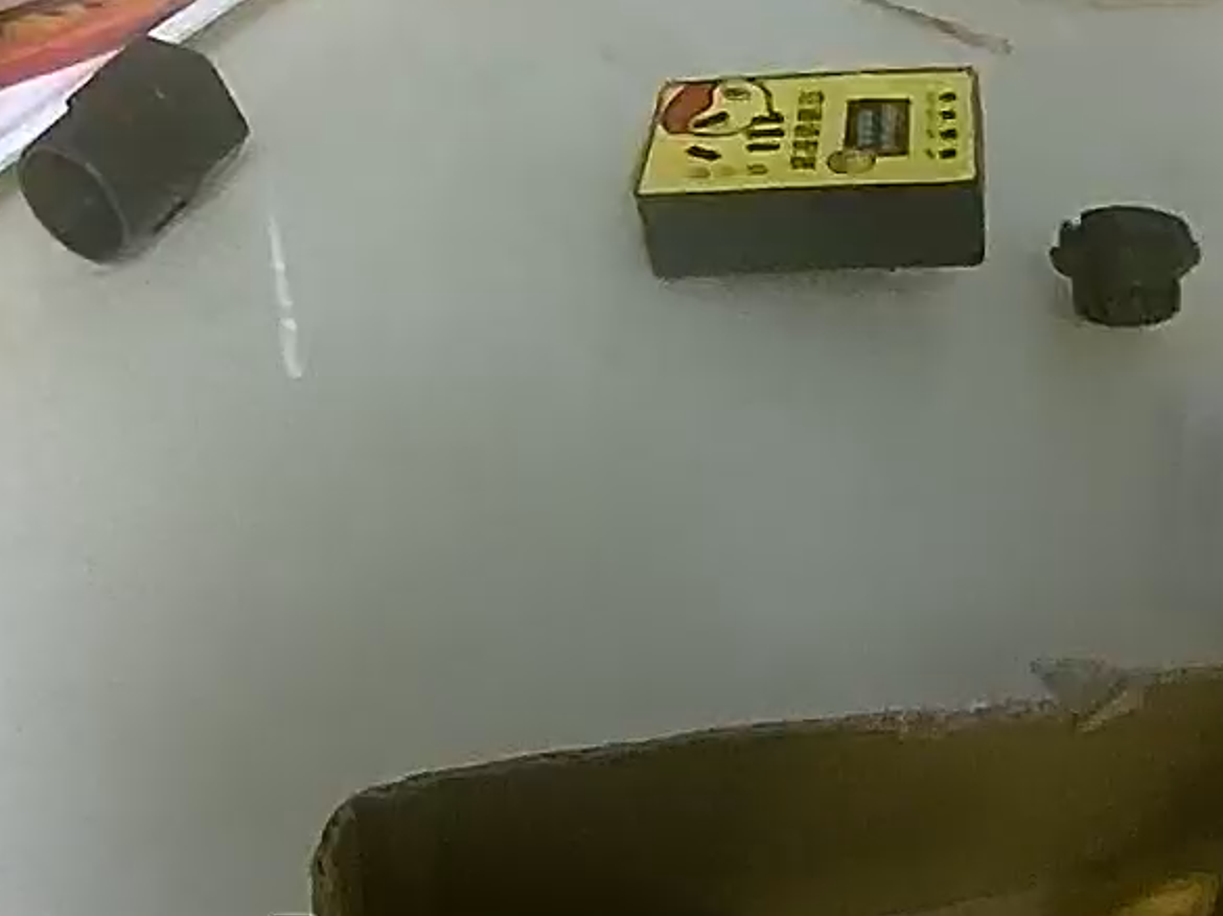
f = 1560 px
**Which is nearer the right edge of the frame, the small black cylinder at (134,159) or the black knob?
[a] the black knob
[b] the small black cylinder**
a

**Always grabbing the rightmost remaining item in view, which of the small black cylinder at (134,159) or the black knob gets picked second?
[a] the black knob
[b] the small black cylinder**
b

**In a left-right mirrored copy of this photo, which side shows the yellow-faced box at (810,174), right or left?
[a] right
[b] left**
b

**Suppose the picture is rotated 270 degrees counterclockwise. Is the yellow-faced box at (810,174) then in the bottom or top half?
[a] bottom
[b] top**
a

